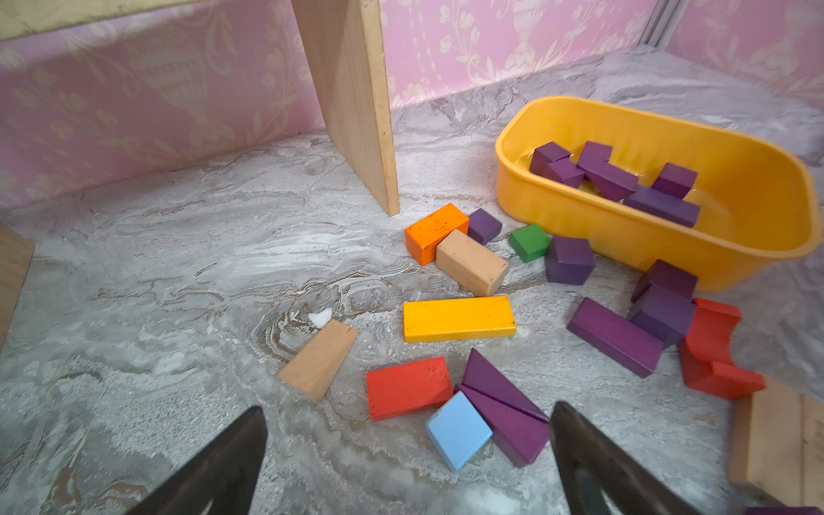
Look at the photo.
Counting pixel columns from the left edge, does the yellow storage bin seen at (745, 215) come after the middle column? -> Yes
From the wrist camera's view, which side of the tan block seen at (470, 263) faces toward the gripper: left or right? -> Left
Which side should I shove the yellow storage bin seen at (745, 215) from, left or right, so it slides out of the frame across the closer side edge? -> Left
